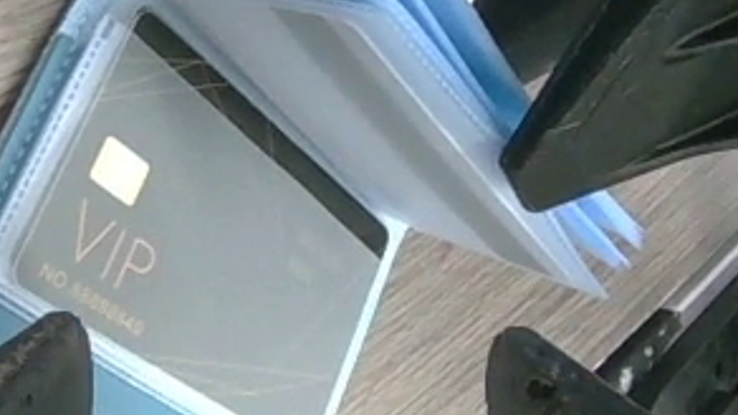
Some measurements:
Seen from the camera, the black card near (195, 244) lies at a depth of 0.20m.
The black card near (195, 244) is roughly 0.05m across.
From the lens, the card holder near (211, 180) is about 0.20m away.
